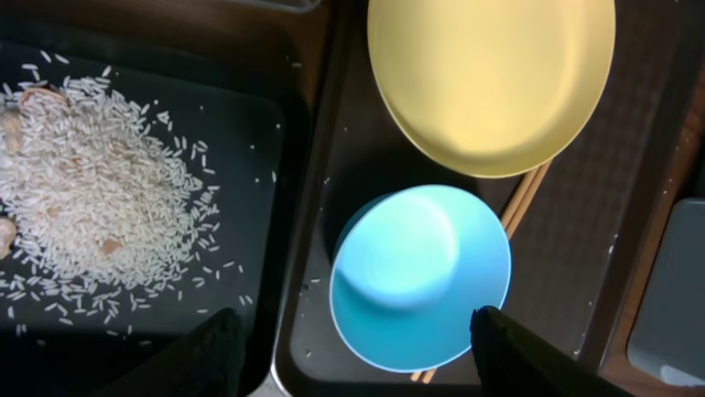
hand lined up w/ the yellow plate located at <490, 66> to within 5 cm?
No

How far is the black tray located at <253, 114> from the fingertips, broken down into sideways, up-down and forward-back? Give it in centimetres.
left: 6.1, up: 2.3, forward: 14.6

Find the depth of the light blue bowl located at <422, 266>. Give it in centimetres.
26.2

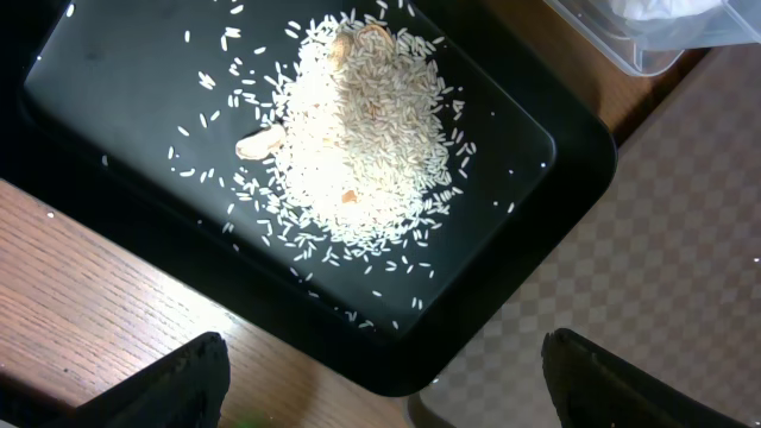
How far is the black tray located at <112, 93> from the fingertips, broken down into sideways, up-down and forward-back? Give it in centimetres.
left: 13.6, up: 4.2, forward: 12.9

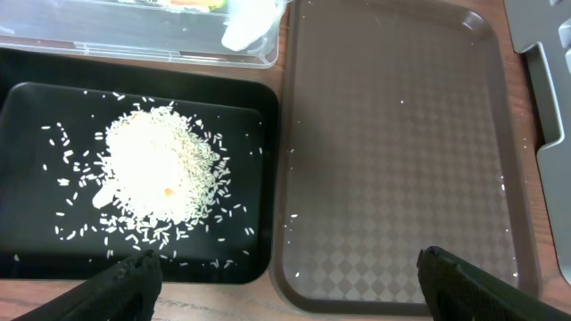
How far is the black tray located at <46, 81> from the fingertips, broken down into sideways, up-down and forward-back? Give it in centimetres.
left: 23.8, up: 1.8, forward: 21.7

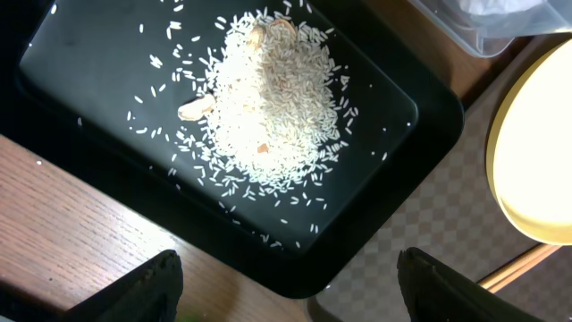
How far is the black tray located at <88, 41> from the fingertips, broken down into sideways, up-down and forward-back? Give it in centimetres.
left: 13.1, up: 6.0, forward: 13.2

